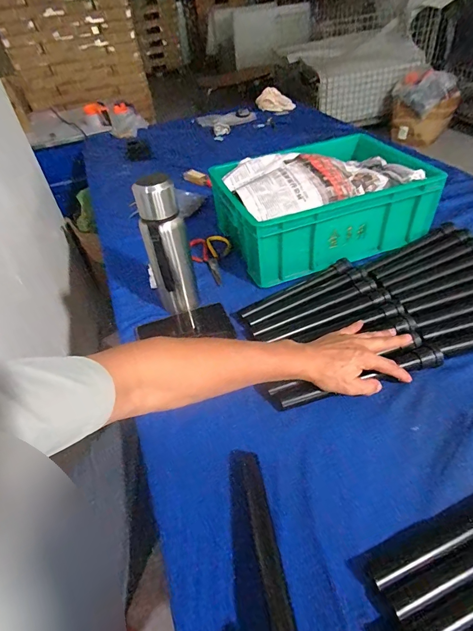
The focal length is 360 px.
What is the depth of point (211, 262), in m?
0.791
